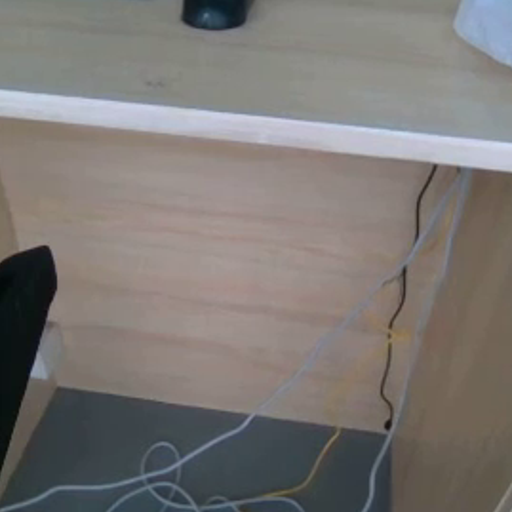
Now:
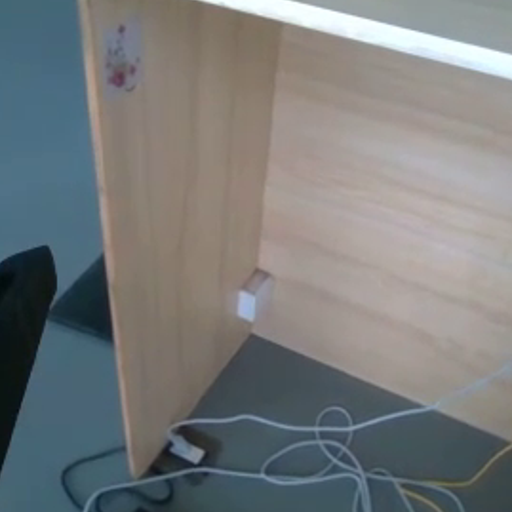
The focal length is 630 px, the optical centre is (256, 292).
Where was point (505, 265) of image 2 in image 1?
[280, 264]
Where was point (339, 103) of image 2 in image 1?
[60, 135]
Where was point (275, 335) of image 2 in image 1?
[80, 383]
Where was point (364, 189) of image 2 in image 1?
[117, 218]
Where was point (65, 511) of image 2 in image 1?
out of view
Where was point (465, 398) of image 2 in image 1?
[285, 399]
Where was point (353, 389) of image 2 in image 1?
[174, 418]
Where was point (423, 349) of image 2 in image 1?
[230, 362]
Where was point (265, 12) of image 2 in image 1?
out of view
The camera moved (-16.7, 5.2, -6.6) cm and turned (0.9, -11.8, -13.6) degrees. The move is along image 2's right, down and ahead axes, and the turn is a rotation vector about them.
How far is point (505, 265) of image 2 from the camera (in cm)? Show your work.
In image 1: (280, 264)
Lens distortion: small
With the camera's turn undone = (280, 264) rotated by (-0.9, 11.8, 13.6) degrees = (417, 295)
Disparity in x = 417 - 505 = -88 px
Pixels from centre = 417 - 256 = 161 px
Depth = (focal length × move right - pixels from centre × move ahead) / disparity = (630 × (-16.7) - 161 × (-6.6)) / (-88) = (-10521 - (-1062.6)) / (-88) = -9458.4 / (-88) = 107.5 cm
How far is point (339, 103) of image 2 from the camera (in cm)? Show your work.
In image 1: (60, 135)
Lens distortion: small
With the camera's turn undone = (60, 135) rotated by (-0.9, 11.8, 13.6) degrees = (234, 126)
Disparity in x = 234 - 339 = -105 px
Pixels from centre = 234 - 256 = -22 px
Depth = (focal length × move right - pixels from centre × move ahead) / disparity = (630 × (-16.7) - (-22) × (-6.6)) / (-105) = (-10521 - 145.2) / (-105) = -10666.2 / (-105) = 101.6 cm
